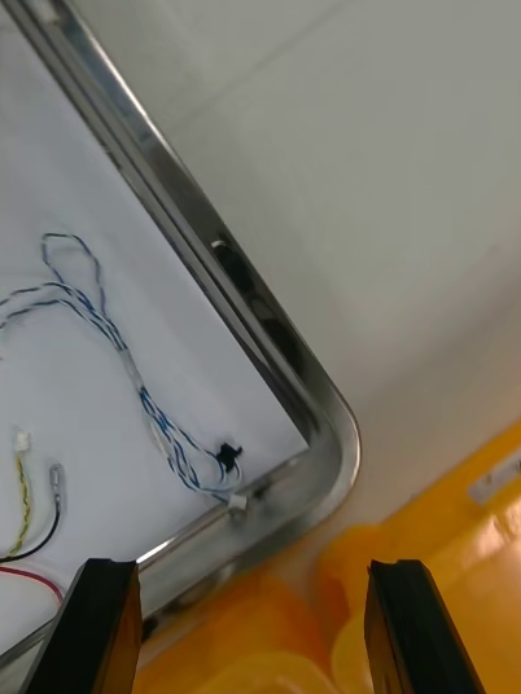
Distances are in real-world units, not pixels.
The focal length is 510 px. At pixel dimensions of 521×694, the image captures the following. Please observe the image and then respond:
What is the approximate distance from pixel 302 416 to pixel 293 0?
0.197m

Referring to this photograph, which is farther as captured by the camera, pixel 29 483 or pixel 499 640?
pixel 499 640

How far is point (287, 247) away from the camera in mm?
246

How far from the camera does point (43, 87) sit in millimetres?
222

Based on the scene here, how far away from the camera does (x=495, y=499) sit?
0.674 feet

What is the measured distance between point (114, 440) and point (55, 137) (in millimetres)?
144

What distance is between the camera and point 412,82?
24.1 cm

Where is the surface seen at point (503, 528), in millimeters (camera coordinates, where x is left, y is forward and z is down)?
(-93, 199, 70)

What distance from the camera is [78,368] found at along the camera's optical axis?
0.243m

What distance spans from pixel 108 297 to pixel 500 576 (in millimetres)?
256

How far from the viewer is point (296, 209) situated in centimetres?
24.4

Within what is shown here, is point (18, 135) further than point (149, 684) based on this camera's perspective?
No

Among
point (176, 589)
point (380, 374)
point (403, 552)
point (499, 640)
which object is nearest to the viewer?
point (403, 552)

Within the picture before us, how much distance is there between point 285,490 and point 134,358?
0.097 meters

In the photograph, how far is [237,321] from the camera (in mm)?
244

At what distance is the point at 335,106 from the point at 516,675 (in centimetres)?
32.4

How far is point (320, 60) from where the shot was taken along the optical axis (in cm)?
23.5

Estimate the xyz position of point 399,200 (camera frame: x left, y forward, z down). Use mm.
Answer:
(-68, 249, -72)

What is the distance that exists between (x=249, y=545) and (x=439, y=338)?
0.452 feet

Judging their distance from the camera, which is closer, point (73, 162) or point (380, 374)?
point (73, 162)

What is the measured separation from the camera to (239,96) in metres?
0.233

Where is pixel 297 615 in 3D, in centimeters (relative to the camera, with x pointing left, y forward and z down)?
(-1.8, 24.7, 12.8)

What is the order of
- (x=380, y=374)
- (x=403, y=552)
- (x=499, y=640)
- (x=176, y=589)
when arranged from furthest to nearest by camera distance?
(x=499, y=640) → (x=380, y=374) → (x=176, y=589) → (x=403, y=552)
